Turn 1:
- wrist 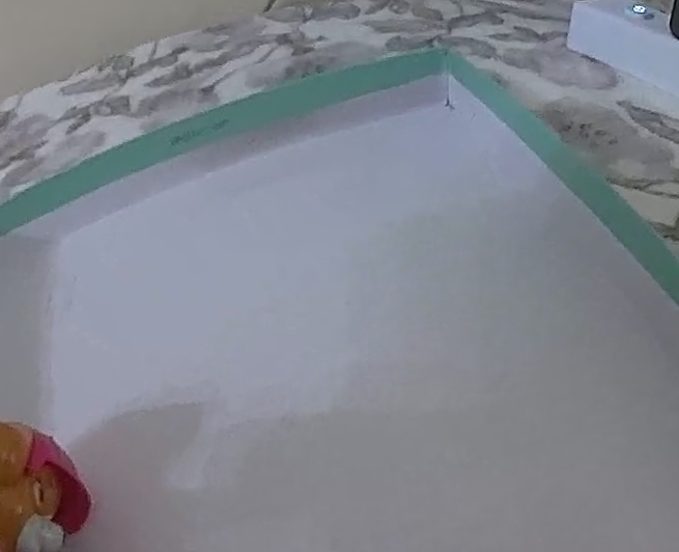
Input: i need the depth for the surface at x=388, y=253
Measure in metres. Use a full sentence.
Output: Looking through the camera, the surface at x=388, y=253 is about 0.225 m away.
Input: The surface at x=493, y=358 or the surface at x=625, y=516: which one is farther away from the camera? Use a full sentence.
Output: As for the surface at x=493, y=358 and the surface at x=625, y=516, the farther away is the surface at x=493, y=358.
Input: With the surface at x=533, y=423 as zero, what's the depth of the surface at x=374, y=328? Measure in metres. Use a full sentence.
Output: Behind the surface at x=533, y=423, at a greater camera distance, sits the surface at x=374, y=328, by 0.035 m.
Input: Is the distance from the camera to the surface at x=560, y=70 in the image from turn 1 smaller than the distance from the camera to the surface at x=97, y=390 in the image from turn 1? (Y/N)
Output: N
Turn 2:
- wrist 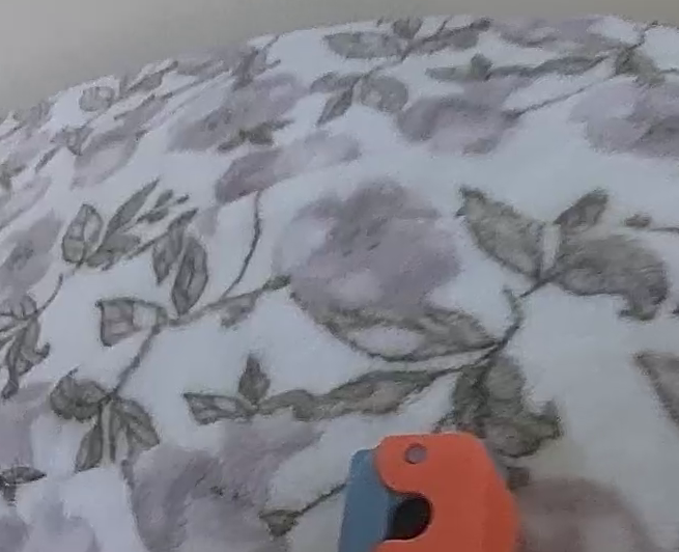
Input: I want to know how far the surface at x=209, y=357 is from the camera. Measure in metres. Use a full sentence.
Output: Looking through the camera, the surface at x=209, y=357 is about 0.213 m away.
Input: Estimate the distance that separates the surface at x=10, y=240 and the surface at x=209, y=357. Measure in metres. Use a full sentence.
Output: The surface at x=10, y=240 and the surface at x=209, y=357 are 0.208 m apart.
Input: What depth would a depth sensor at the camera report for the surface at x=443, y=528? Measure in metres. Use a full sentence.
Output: The depth of the surface at x=443, y=528 is 0.127 m.
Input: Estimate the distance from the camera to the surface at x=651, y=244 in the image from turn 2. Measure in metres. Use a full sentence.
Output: The surface at x=651, y=244 in the image from turn 2 appears at a camera distance of 0.185 m.
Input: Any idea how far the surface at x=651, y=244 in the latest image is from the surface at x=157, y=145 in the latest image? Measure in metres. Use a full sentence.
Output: In the real scene, the surface at x=651, y=244 in the latest image and the surface at x=157, y=145 in the latest image are separated by 0.262 m, point to point.
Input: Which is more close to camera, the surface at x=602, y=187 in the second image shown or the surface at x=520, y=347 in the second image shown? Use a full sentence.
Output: Out of the surface at x=602, y=187 in the second image shown and the surface at x=520, y=347 in the second image shown, closest to the camera is the surface at x=520, y=347 in the second image shown.
